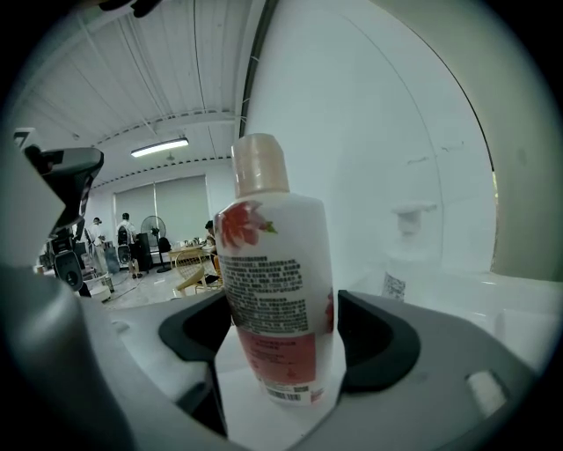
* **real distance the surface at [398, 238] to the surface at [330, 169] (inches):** 11
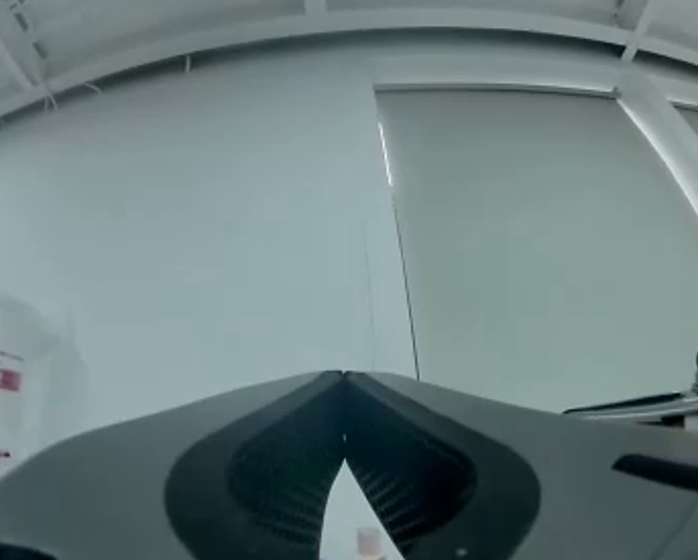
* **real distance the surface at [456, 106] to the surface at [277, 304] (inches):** 50
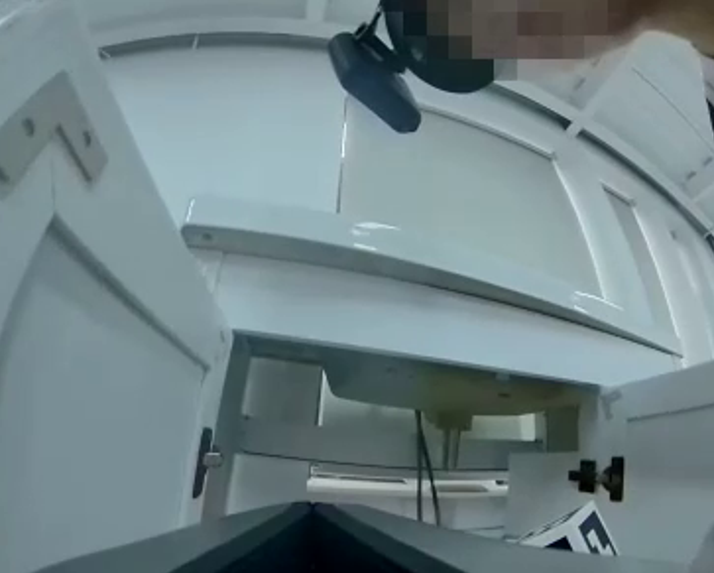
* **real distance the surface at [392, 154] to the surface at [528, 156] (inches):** 39
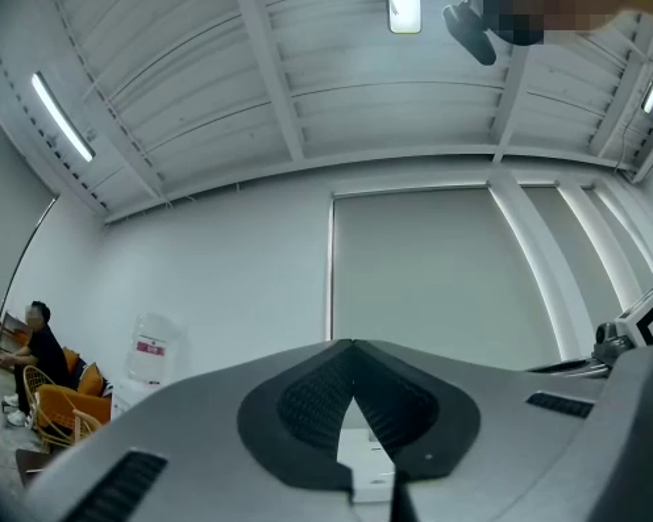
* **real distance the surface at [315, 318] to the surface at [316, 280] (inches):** 10
